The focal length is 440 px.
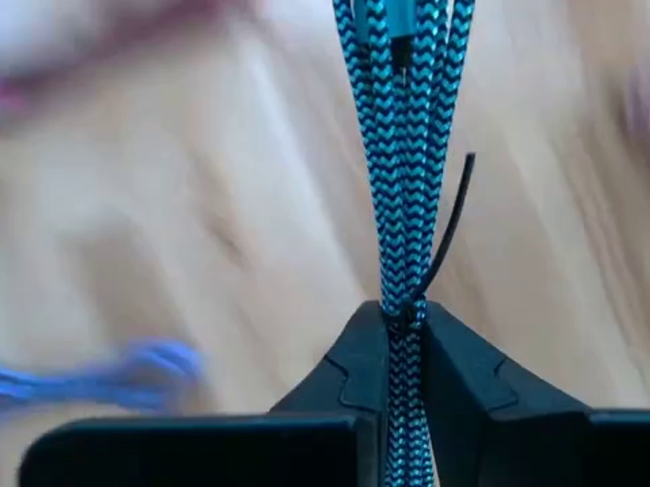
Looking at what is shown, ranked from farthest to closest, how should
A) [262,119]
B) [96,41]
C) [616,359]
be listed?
[96,41]
[262,119]
[616,359]

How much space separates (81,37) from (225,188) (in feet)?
0.39

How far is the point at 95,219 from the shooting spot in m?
0.25

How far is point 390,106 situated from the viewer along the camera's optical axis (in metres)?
0.08

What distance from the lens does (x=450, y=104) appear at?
8.0 centimetres

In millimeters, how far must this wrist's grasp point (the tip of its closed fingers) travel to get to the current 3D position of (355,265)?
110

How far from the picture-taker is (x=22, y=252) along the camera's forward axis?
25.6 cm

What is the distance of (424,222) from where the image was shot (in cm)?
8.6

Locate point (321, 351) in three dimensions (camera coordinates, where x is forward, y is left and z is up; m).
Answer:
(0.220, 0.001, -0.054)

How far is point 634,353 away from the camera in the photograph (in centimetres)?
18.8

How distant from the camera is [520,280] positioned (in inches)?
7.88

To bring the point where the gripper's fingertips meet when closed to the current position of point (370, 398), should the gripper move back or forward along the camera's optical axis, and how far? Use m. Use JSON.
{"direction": "back", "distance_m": 0.046}

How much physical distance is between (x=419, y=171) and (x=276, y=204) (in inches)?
5.91

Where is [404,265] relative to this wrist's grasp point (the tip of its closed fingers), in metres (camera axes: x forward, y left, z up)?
(-0.019, 0.004, 0.014)

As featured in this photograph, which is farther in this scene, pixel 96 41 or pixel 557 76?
pixel 96 41

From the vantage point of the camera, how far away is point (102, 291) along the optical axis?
0.24 m

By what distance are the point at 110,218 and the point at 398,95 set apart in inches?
8.24

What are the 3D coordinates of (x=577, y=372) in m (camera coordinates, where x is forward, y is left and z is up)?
(0.194, -0.118, -0.060)

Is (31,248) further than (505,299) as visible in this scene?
Yes

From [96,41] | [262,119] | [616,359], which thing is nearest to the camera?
[616,359]

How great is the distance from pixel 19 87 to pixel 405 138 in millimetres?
264

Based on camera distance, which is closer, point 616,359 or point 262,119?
point 616,359

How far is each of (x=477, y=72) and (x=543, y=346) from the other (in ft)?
0.44

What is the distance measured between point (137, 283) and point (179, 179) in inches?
2.34

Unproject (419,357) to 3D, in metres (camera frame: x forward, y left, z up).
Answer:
(0.089, -0.020, -0.024)

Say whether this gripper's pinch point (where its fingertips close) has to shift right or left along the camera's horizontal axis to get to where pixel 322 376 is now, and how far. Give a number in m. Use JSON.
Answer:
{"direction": "left", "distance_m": 0.021}

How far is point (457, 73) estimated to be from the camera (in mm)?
79
